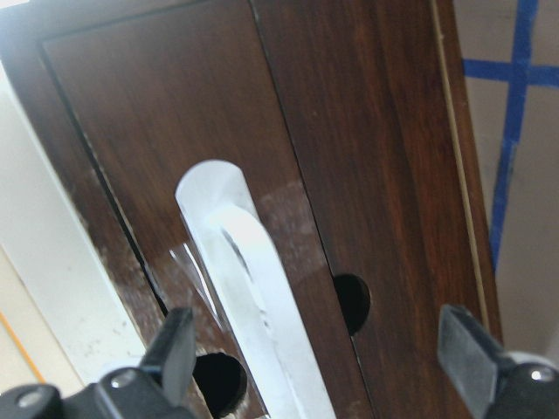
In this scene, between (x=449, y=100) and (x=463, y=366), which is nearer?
(x=463, y=366)

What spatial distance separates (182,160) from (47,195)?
5.1cm

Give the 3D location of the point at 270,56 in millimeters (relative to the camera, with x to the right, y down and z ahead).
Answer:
(-7, -65, 175)

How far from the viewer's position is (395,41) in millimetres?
202

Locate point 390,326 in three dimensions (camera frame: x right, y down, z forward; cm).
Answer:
(6.0, 6.8, 23.5)

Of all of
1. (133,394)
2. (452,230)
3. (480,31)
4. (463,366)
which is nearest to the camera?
(133,394)

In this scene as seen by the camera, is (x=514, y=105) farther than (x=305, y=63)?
Yes

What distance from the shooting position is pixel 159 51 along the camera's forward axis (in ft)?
0.508

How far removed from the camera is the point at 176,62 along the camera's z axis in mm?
158

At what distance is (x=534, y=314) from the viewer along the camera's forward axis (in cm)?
25.3

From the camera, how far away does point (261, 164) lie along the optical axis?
0.594 ft

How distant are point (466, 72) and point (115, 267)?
0.200 m

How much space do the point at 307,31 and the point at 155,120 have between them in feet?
0.257

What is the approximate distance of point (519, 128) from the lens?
209mm

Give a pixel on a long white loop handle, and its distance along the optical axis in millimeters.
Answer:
(254,298), 155 millimeters

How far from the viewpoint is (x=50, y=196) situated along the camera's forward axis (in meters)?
0.153

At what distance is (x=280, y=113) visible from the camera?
18.1 centimetres

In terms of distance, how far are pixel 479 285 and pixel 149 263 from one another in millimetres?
205
